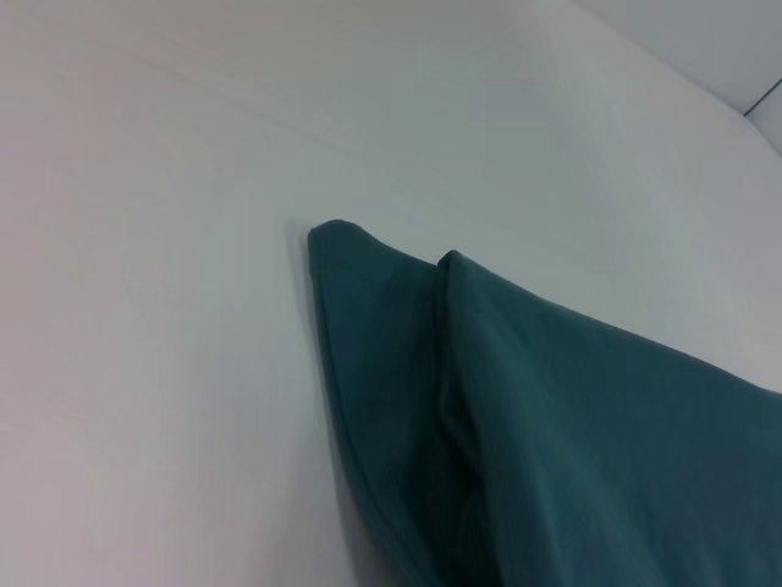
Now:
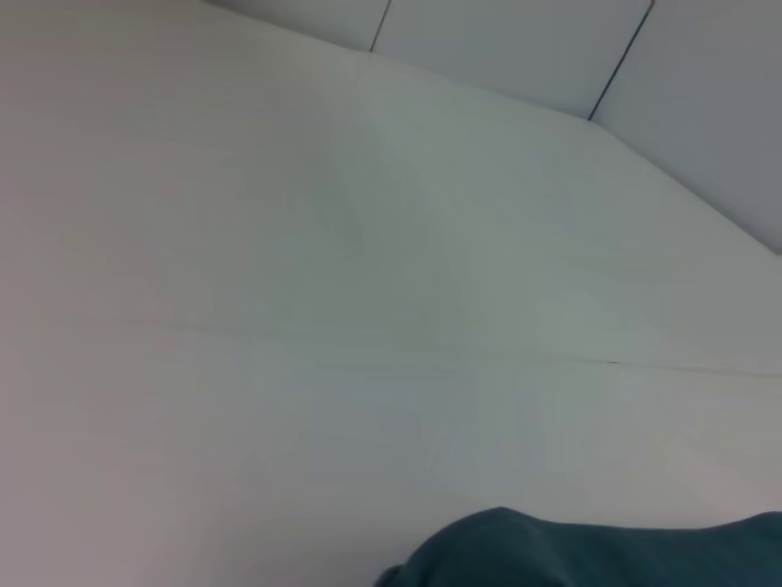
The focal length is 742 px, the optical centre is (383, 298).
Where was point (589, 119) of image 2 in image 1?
[744, 115]
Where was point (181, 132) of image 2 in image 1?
[439, 42]
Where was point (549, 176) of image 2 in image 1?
[710, 160]
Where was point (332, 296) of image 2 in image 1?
[551, 212]
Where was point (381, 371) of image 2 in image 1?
[586, 280]
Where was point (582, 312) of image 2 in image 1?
[729, 285]
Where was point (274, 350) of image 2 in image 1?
[516, 240]
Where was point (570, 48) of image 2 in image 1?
[751, 44]
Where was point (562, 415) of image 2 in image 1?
[711, 356]
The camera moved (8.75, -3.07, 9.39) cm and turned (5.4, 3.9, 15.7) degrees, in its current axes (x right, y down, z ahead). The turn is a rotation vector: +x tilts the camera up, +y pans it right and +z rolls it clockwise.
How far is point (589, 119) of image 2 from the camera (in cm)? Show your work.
Same point in image 1: (744, 115)
Lens distortion: small
Corrected for the turn = (744, 115) rotated by (-5.4, -3.9, -15.7) degrees = (627, 112)
Shift in x = 627 - 589 = 38 px
Pixels from centre = 627 - 383 = 244 px
Depth = (focal length × move right - pixels from centre × move ahead) / shift = (742 × 8.75 - 244 × 9.39) / 38 = (6492.5 - 2291.16) / 38 = 4201.34 / 38 = 110.6 cm
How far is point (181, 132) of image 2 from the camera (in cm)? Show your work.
Same point in image 1: (439, 42)
Lens distortion: small
Corrected for the turn = (439, 42) rotated by (-5.4, -3.9, -15.7) degrees = (328, 119)
Shift in x = 328 - 181 = 147 px
Pixels from centre = 328 - 383 = -55 px
Depth = (focal length × move right - pixels from centre × move ahead) / shift = (742 × 8.75 - (-55) × 9.39) / 147 = (6492.5 - (-516.45)) / 147 = 7008.95 / 147 = 47.7 cm
